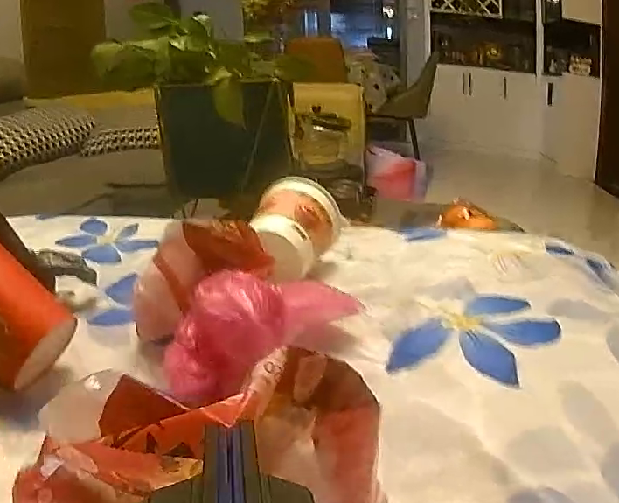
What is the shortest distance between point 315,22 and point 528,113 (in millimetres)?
2150

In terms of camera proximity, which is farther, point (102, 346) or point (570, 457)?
point (102, 346)

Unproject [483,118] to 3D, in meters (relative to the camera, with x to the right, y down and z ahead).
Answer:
(1.630, -1.247, 4.765)

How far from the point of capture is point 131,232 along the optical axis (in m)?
0.517

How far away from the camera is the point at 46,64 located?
280.9 cm

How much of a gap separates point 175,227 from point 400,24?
503.4 centimetres

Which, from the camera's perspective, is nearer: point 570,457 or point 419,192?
point 570,457

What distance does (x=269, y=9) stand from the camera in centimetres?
366.6

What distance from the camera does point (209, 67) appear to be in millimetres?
638

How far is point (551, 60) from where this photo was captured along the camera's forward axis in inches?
170.72

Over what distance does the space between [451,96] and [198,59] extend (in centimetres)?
459.0

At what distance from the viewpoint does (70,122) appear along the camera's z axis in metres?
2.136

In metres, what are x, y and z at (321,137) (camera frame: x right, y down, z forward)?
(0.028, -0.236, 1.113)

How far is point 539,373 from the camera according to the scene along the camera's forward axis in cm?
24.3

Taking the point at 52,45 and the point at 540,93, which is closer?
the point at 52,45

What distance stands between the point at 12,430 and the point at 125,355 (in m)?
0.085

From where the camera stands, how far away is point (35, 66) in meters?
2.697
